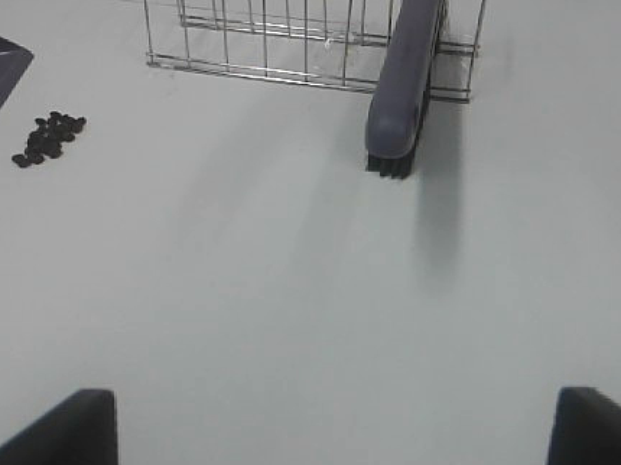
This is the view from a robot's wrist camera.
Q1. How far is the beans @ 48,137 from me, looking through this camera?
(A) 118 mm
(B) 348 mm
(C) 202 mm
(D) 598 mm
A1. (D)

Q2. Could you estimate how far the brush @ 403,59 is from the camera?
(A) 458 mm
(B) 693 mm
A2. (A)

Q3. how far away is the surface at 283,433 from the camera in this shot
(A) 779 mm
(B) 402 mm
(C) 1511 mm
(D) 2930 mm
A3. (B)

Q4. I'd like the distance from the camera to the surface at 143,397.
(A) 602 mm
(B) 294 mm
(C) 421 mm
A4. (C)

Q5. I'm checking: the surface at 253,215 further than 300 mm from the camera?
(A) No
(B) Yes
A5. (B)

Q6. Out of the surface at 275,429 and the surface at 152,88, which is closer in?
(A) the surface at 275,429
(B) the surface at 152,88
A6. (A)

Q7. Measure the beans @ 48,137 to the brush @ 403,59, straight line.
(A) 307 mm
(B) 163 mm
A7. (A)

